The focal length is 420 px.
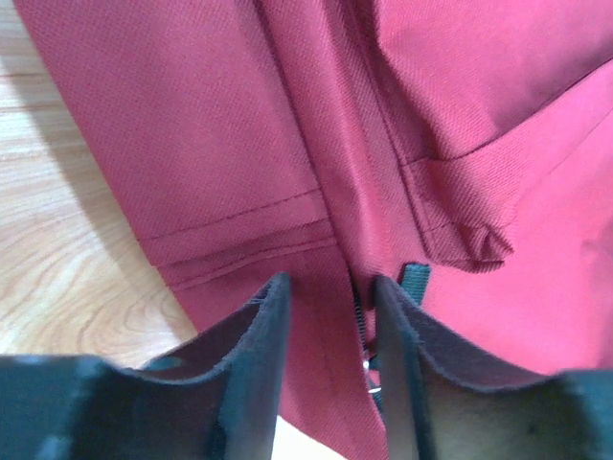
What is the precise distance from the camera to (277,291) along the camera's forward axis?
12.2 centimetres

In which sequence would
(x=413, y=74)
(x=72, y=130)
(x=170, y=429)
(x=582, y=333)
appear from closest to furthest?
(x=170, y=429) → (x=413, y=74) → (x=72, y=130) → (x=582, y=333)

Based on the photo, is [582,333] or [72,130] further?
[582,333]

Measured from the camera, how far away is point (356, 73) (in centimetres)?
12.8

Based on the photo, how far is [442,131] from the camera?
0.411 ft

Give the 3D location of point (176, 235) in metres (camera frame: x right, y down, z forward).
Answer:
(-0.043, 0.002, 0.140)

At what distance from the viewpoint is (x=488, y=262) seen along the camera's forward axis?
0.470 feet

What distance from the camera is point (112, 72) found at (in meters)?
0.123

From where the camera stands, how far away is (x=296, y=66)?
122 mm

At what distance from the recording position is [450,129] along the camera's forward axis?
0.410 ft

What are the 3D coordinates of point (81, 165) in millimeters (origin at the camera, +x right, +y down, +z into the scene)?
(-76, -22, 145)

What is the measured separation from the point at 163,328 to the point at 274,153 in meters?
0.085

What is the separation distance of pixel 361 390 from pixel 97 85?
131 mm

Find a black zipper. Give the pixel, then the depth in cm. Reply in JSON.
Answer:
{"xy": [359, 314], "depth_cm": 14.7}

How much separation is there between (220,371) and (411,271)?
0.330 ft

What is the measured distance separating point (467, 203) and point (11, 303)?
150 millimetres

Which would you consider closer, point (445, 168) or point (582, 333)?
point (445, 168)

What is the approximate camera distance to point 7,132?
13.2 cm
